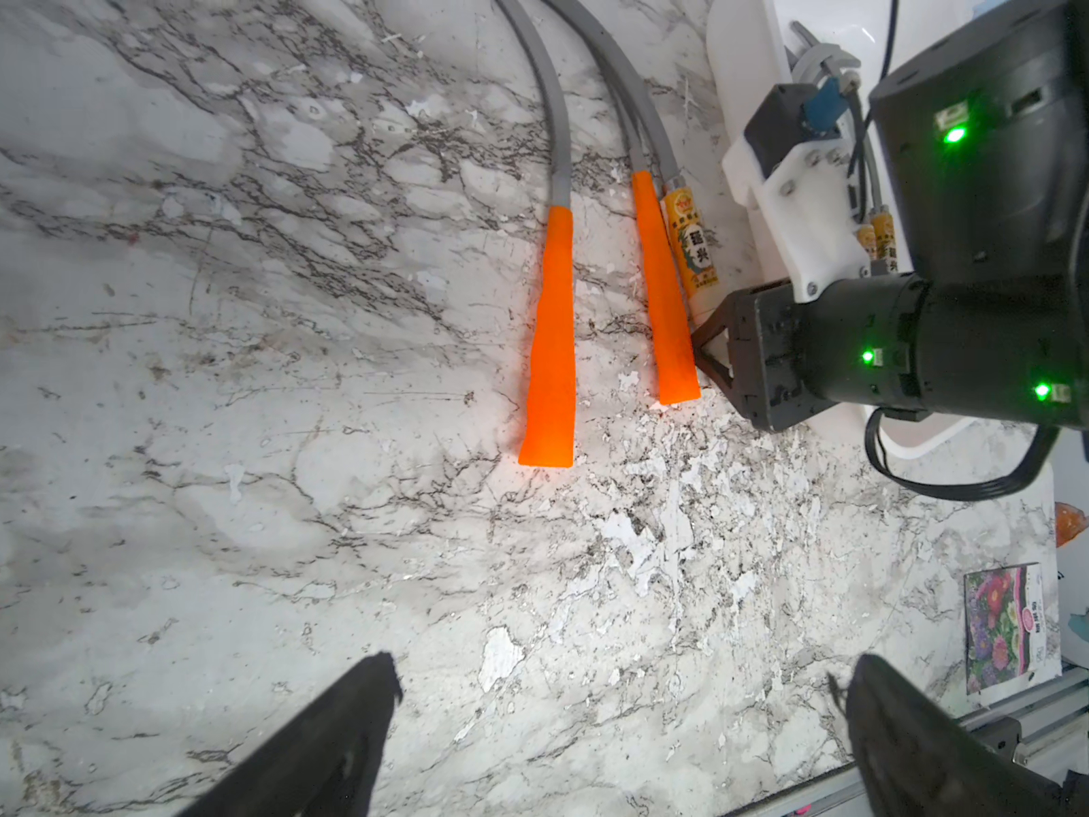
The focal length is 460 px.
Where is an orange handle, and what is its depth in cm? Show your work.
Position in the image: (548, 435)
Endpoints: (544, 466), (573, 222)
Size in the image = sqrt((573 - 544)^2 + (466 - 222)^2) = 246 px
Physical size: about 13.8 cm
Distance from the camera = focal length * physical size / size in the image = 460 * 13.8 / 246 = 25.8 cm
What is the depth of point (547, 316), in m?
0.260
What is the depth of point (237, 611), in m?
0.199
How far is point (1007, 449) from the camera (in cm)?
53.2
